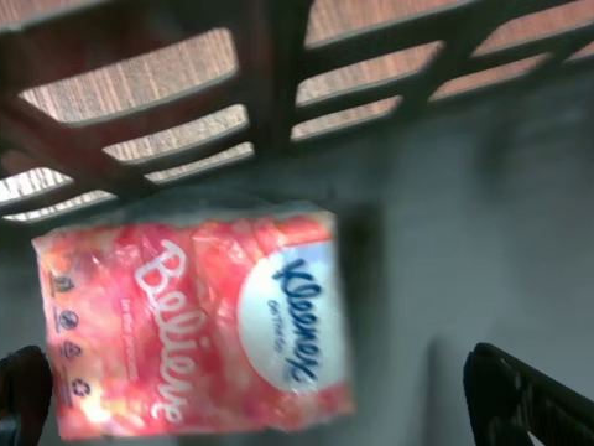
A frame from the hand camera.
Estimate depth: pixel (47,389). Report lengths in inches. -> Looks like 3.4 inches.
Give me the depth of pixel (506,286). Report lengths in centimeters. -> It's roughly 14.9 centimeters from the lens.
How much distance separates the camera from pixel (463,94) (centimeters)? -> The camera is 14.9 centimeters from pixel (463,94).
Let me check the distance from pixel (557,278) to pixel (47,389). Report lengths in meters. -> Roughly 0.164 meters.
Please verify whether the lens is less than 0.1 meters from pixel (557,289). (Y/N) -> N
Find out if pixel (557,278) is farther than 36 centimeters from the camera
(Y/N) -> N
